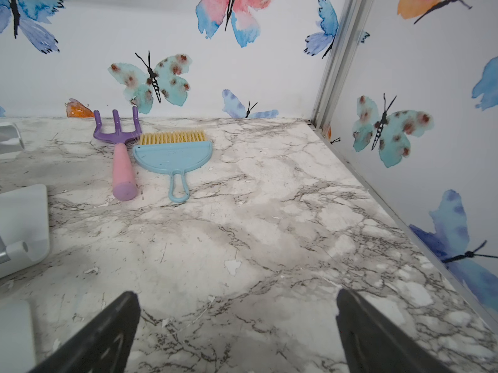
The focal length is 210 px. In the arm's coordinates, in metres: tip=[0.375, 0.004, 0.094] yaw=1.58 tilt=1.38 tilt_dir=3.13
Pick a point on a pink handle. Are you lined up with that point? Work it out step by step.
Pink handle: at (122, 161)
Where the gripper would land, going straight down: (223, 365)
Gap right in the picture ≈ -0.141 m
Gap up in the picture ≈ 0.189 m
Picture right, in the arm's axes = (cos(yaw), sin(yaw)) = (cos(1.58), sin(1.58)) = (-0.009, 1.000)
Picture up, in the arm's axes = (-sin(yaw), cos(yaw)) = (-1.000, -0.009)
Move = gap right · picture right + gap up · picture up = -0.141 · (-0.009, 1.000) + 0.189 · (-1.000, -0.009) = (-0.188, -0.143) m
Target = tip + move = (0.375, 0.004) + (-0.188, -0.143) = (0.187, -0.139) m
Length of the move = √((-0.188)² + (-0.143)²) = 0.236 m
Lined up (within 0.02 m)? 0.236 ≥ 0.02, so no
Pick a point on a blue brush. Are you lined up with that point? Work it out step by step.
Blue brush: at (172, 153)
Where the gripper would land, going straight down: (223, 365)
Gap right in the picture ≈ -0.089 m
Gap up in the picture ≈ 0.239 m
Picture right, in the arm's axes = (cos(yaw), sin(yaw)) = (cos(1.58), sin(1.58)) = (-0.009, 1.000)
Picture up, in the arm's axes = (-sin(yaw), cos(yaw)) = (-1.000, -0.009)
Move = gap right · picture right + gap up · picture up = -0.089 · (-0.009, 1.000) + 0.239 · (-1.000, -0.009) = (-0.238, -0.091) m
Target = tip + move = (0.375, 0.004) + (-0.238, -0.091) = (0.137, -0.087) m
Length of the move = √((-0.238)² + (-0.091)²) = 0.255 m
Lined up (within 0.02 m)? 0.255 ≥ 0.02, so no
